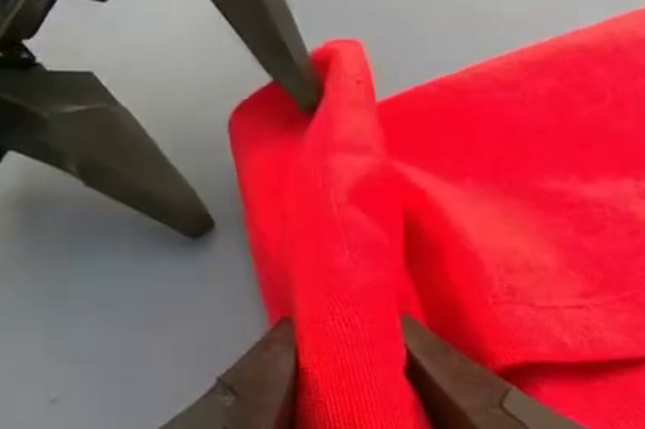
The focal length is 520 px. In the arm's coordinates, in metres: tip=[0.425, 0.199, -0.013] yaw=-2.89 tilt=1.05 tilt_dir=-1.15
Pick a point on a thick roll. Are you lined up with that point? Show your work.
Thick roll: at (331, 216)
Where the gripper would land if lowered vertically: (349, 334)
Error right in the image: about 0.002 m
Error up in the image: about 0.013 m
Image right, in the arm's axes = (cos(yaw), sin(yaw)) = (cos(-2.89), sin(-2.89)) = (-0.969, -0.249)
Image up, in the arm's axes = (-sin(yaw), cos(yaw)) = (0.249, -0.969)
Move = error right * image right + error up * image up = 0.002 * (-0.969, -0.249) + 0.013 * (0.249, -0.969) = (0.001, -0.013) m
Goal = tip + move = (0.425, 0.199) + (0.001, -0.013) = (0.426, 0.186) m
Distance to move = sqrt(0.001^2 + (-0.013)^2) = 0.013 m
Lined up (within 0.02 m)? 0.013 < 0.02, so yes
